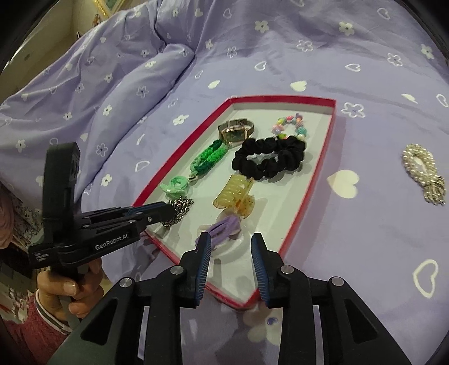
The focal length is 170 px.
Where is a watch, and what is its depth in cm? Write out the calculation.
Location: (234, 131)
Opposite edges: (219, 135), (254, 127)
Span in pixels = sqrt((254 - 219)**2 + (135 - 127)**2) = 36 px
True span ~ 5.4 cm
Depth = focal length * true span / span in pixels = 170 * 5.4 / 36 = 25.5 cm
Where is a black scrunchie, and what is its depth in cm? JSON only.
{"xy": [290, 148], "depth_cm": 18.1}
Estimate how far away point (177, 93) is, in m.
0.506
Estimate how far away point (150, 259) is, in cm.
17.9
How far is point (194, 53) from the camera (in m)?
0.535
